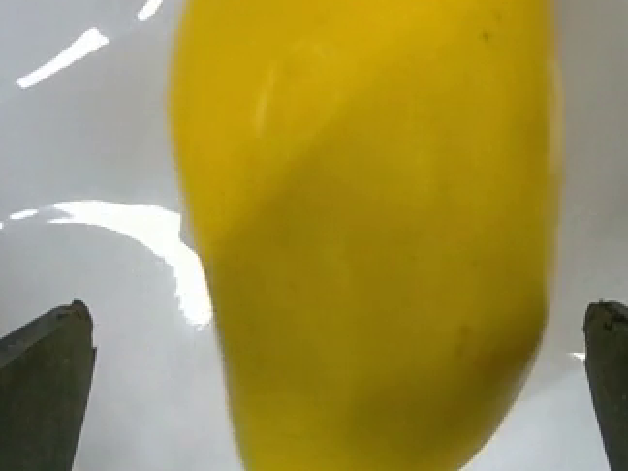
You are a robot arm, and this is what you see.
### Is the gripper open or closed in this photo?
It is open.

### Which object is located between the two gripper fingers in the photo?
The smooth yellow object.

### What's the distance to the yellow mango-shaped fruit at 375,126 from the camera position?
115 mm

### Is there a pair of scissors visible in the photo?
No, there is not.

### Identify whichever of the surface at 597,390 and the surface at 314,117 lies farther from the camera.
The surface at 597,390

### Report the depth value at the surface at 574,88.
157 mm

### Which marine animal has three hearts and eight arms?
The octopus.

